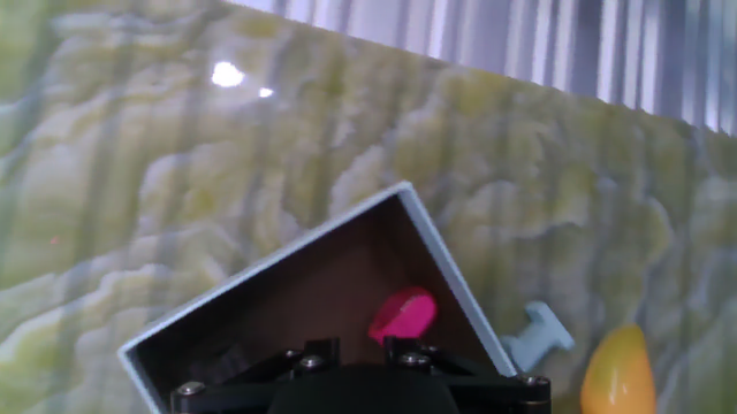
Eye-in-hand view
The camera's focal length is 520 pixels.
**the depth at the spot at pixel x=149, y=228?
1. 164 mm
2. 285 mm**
2. 285 mm

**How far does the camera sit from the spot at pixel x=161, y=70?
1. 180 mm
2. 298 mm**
2. 298 mm

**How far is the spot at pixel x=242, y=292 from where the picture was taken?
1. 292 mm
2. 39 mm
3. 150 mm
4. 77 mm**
1. 292 mm

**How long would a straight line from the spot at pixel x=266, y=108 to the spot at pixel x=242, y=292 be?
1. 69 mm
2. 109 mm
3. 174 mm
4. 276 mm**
2. 109 mm

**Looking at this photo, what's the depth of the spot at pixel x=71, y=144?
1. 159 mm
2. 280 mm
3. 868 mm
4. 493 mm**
2. 280 mm

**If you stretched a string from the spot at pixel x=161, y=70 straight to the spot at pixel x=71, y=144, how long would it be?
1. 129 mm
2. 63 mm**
2. 63 mm

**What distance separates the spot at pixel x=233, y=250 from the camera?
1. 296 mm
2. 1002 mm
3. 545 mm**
1. 296 mm

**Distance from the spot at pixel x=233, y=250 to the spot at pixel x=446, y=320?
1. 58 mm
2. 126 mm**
2. 126 mm

